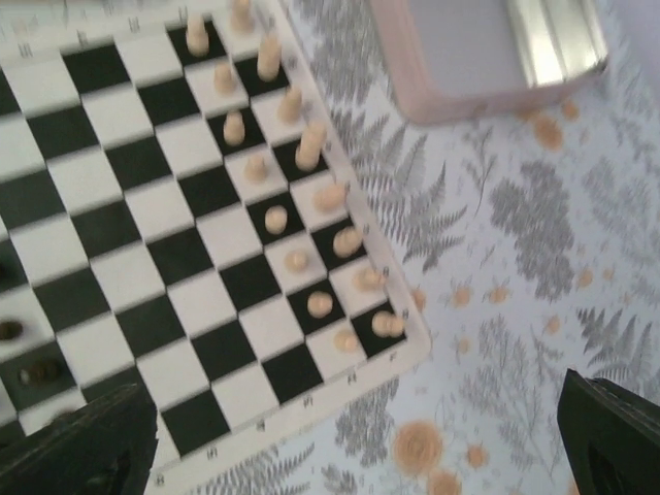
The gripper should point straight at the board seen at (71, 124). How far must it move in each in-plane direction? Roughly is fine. left: 0.21 m, then up: 0.02 m
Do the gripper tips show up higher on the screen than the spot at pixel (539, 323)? no
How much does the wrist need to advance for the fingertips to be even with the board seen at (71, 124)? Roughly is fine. approximately 0.24 m
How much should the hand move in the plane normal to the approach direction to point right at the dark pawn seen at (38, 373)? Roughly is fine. left: 0.21 m, then down: 0.12 m
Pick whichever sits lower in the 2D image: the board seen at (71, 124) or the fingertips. the fingertips
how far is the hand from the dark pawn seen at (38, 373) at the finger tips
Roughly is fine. approximately 0.27 m
